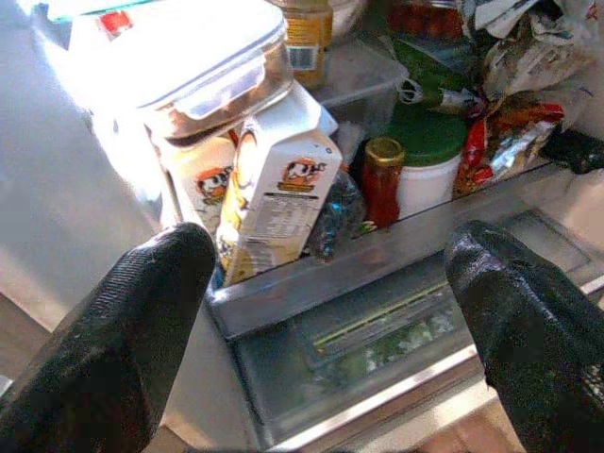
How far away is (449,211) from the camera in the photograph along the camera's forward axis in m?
0.448

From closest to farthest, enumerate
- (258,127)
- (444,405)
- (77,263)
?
(77,263) → (258,127) → (444,405)

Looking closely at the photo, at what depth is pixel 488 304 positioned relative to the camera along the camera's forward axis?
8.1 centimetres

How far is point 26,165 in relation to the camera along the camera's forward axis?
0.438 feet

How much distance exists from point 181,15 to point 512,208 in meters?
0.460

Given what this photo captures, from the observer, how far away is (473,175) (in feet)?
1.348

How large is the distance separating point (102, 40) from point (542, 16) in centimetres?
38.0

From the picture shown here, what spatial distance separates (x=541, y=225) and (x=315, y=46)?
1.322 ft

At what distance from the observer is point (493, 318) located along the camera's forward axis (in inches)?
3.10

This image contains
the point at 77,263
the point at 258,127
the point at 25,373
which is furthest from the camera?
the point at 258,127

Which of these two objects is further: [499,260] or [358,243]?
[358,243]

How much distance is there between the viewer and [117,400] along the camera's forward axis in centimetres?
6.1

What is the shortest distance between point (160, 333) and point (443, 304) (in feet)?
1.502

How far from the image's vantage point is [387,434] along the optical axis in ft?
1.991

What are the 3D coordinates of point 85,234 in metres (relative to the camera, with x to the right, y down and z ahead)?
(-0.092, 0.004, 0.162)

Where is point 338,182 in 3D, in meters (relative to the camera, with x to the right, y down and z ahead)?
(0.033, -0.041, 0.374)

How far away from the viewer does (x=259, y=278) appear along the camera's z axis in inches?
15.01

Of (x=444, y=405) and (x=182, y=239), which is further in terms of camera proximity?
(x=444, y=405)

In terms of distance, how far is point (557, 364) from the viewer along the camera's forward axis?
0.061 meters

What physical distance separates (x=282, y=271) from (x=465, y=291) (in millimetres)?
303

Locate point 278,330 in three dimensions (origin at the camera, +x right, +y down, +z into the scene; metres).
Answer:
(-0.030, 0.128, 0.464)

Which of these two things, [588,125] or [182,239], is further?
[588,125]

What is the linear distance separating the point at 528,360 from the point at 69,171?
0.178 metres
